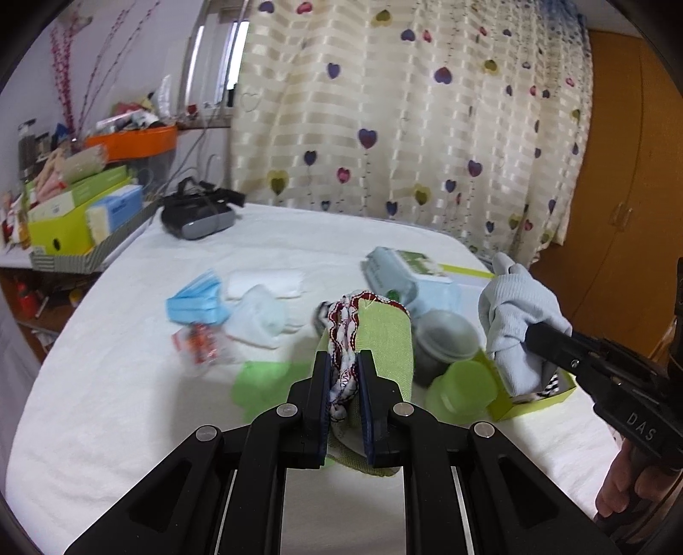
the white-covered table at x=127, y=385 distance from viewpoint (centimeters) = 18
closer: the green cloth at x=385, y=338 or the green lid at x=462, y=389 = green cloth
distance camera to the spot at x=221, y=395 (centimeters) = 20
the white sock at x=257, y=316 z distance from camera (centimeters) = 25
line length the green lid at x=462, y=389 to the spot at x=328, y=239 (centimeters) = 38
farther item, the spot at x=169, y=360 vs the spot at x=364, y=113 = spot at x=364, y=113
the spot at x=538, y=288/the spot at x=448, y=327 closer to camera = spot at x=538, y=288
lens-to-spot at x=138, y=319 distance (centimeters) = 24
